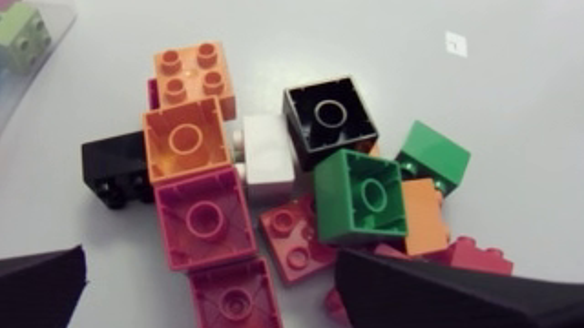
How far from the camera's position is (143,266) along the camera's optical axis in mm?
176

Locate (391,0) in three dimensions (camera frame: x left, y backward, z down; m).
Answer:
(-0.071, -0.260, -0.108)

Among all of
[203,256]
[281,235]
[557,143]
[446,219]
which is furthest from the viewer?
[557,143]

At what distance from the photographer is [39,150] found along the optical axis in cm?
19.3

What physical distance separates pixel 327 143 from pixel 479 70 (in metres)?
0.139

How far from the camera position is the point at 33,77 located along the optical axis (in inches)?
8.21

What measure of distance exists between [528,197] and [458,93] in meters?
0.073

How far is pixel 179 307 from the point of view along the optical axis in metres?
0.171

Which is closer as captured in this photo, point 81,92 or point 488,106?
point 81,92

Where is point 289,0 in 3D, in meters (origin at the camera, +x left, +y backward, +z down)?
(-0.001, -0.251, -0.104)

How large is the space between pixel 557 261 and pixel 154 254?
8.53 inches

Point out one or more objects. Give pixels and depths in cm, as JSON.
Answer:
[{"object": "red bricks", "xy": [471, 250], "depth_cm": 16.2}]

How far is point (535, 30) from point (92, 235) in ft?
1.078

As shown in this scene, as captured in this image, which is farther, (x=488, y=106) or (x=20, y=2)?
(x=488, y=106)

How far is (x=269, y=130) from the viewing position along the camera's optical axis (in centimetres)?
17.5

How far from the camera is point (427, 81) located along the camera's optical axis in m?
0.234

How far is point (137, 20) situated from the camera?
0.772 feet

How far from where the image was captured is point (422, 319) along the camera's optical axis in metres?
0.072
